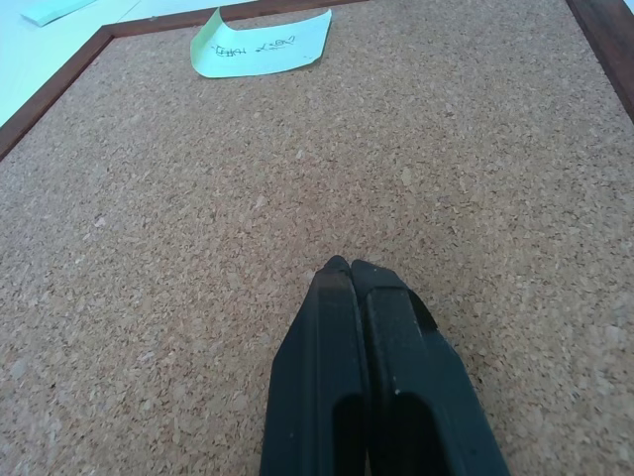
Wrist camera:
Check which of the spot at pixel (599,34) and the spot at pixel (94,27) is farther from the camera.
The spot at pixel (94,27).
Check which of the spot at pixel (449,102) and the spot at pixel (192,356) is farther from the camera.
The spot at pixel (449,102).
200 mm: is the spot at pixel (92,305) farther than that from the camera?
Nope.
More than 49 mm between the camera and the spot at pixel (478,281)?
Yep.
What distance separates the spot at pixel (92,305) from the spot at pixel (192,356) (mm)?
41 mm.
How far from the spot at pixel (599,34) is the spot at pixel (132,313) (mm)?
198 mm.
